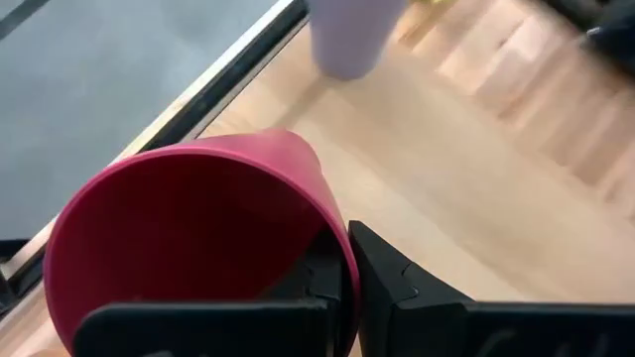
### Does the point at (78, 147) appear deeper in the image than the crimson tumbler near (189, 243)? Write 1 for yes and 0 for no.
1

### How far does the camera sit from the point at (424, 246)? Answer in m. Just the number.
0.249

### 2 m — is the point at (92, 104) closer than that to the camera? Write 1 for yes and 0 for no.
1

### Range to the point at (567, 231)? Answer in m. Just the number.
0.252

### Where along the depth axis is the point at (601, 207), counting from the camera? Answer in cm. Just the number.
25.5

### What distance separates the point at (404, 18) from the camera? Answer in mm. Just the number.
445

